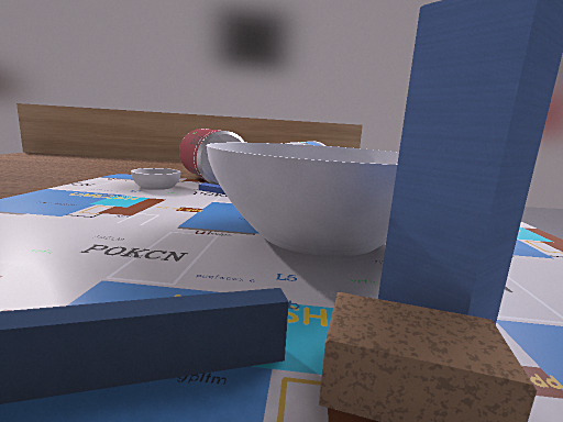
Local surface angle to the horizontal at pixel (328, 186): 70 degrees
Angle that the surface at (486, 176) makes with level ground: 90 degrees
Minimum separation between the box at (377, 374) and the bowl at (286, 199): 6.1 cm
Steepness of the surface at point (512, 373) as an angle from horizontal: 0 degrees
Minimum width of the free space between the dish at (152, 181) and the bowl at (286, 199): 13.5 cm
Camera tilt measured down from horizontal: 14 degrees
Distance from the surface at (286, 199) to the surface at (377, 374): 10.5 cm
